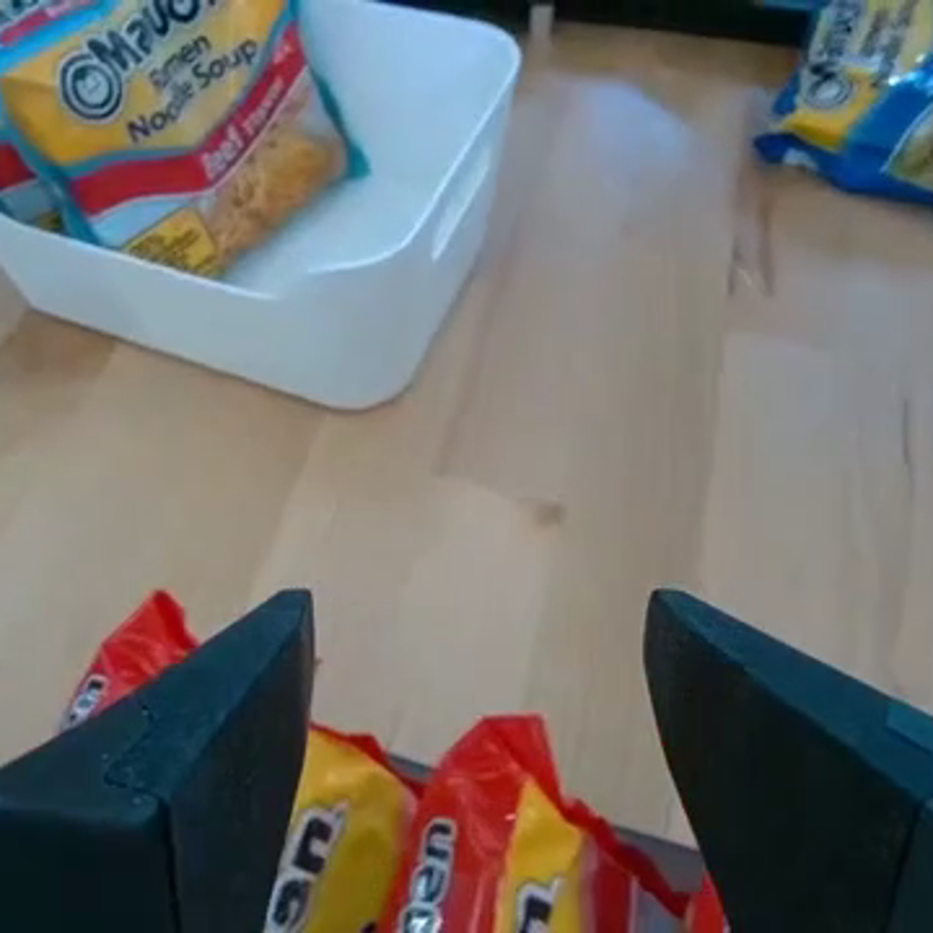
Q: To put the white container @ (320, 322) dead centre, is aiming the camera a bit more to the right the correct fix?
(a) yes
(b) no
A: (b) no
Q: As seen from the camera, a string stretched from the gripper to the packet @ (918, 94) would run in which direction, right or left?
(a) right
(b) left
A: (a) right
Q: Which side, right or left, should the arm veer to avoid clipping the white container @ (320, 322)?
(a) right
(b) left
A: (a) right
